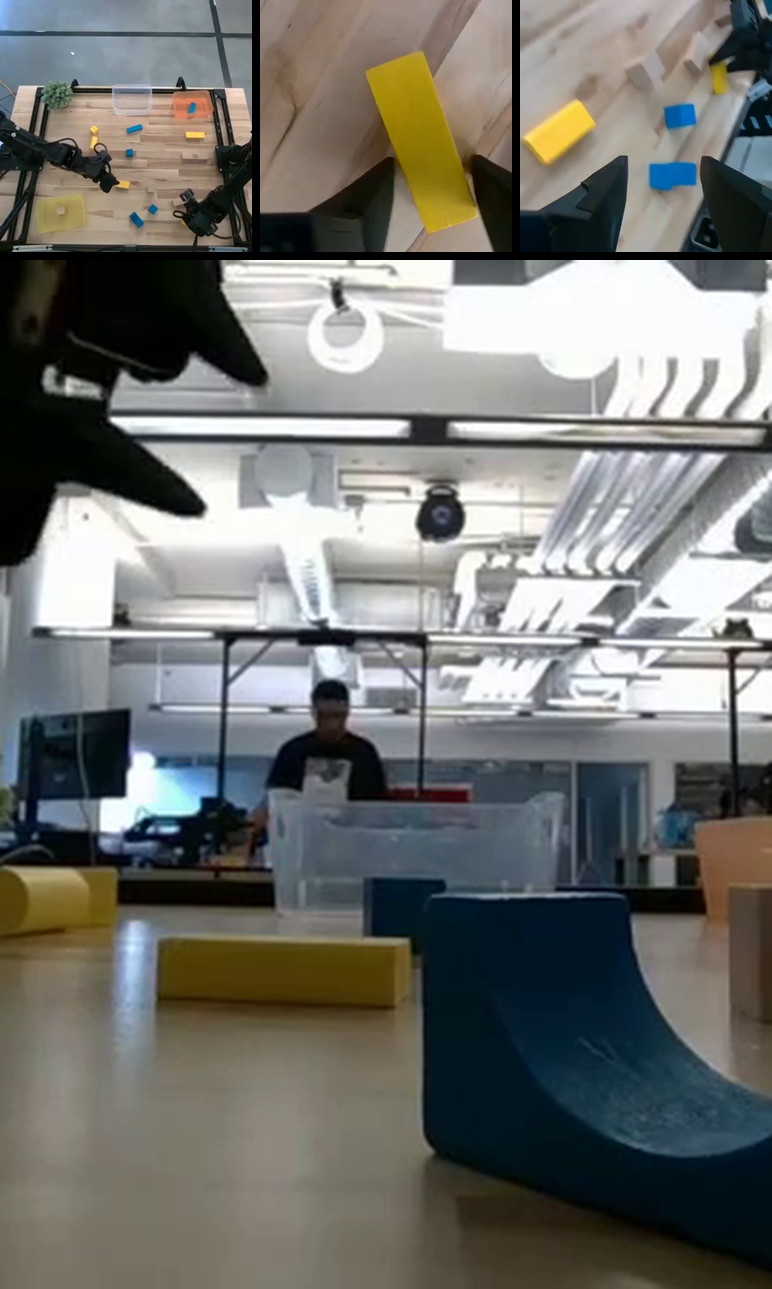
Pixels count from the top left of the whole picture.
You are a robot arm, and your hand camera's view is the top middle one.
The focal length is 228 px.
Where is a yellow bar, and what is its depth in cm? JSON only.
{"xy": [421, 137], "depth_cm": 9.2}
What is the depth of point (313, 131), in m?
0.107
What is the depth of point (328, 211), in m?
0.059
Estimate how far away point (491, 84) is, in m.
0.104
